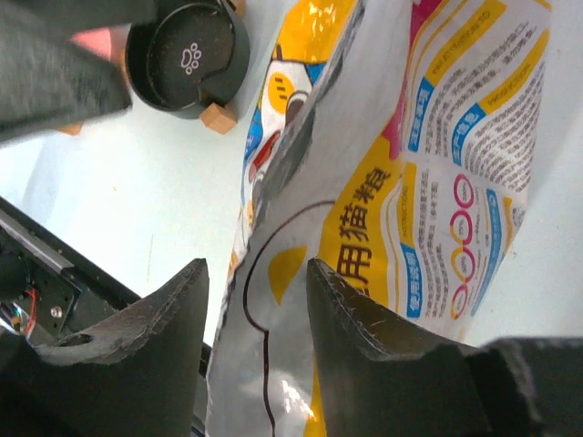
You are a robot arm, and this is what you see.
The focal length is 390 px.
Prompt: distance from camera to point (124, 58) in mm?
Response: 416 mm

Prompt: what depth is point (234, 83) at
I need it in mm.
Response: 408 mm

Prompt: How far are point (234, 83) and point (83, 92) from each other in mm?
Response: 337 mm

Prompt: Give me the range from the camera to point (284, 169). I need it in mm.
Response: 129 mm

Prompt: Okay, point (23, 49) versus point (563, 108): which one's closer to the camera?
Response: point (23, 49)

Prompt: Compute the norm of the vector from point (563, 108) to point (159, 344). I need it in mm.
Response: 379 mm

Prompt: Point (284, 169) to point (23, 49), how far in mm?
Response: 77 mm

